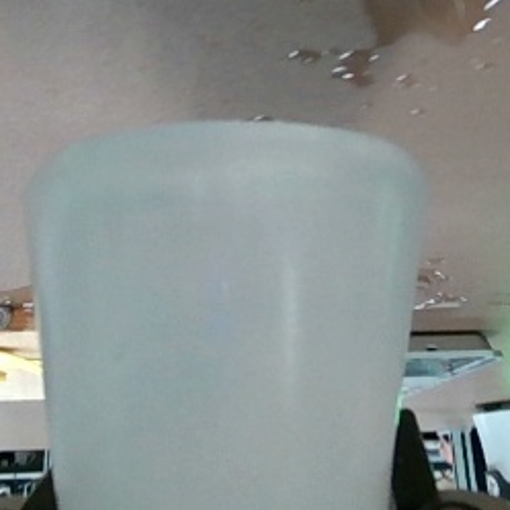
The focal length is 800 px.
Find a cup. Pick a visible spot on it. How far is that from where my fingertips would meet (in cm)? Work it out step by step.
Where the fingertips would meet: pixel (249, 443), depth ≈ 16.4 cm
Cup: pixel (226, 263), depth ≈ 10.5 cm
Forward = object depth − fingertip depth = 10.5 − 16.4 = -5.9 cm
Right of the fingertips ≈ 0.1 cm
Down from the fingertips ≈ -4.5 cm
Total distance = √(forward² + right² + down²) = √((-5.9)² + 0.1² + (-4.5)²) = 7.4 cm
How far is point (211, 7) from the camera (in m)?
0.196
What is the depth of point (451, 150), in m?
0.290
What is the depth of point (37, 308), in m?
0.126
